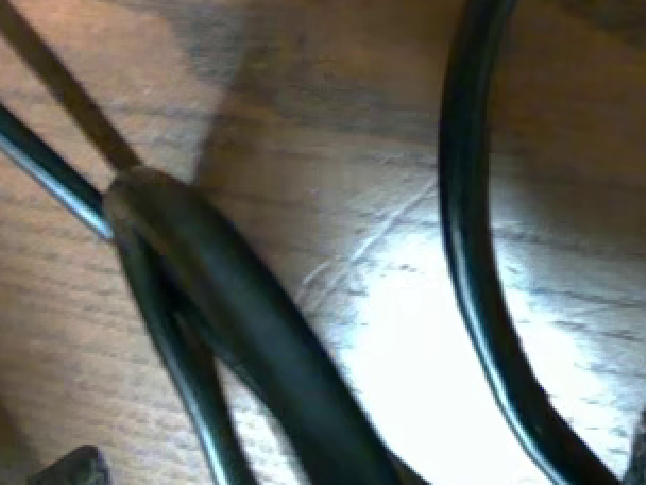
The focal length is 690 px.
In this picture, how far from the camera is the spot at (x=130, y=154)? Use millimeters.
93
How much extra depth does the spot at (x=30, y=326) have over the spot at (x=574, y=426)? Use millimeters.
22
Roughly how far is the spot at (x=574, y=426) from the spot at (x=487, y=288) in the actual scene? Use millimeters.
24
is the spot at (x=638, y=260) closer than 30 mm to the camera
(yes/no)
No.
Depth estimate for the spot at (x=236, y=24), please. Use millimeters.
82
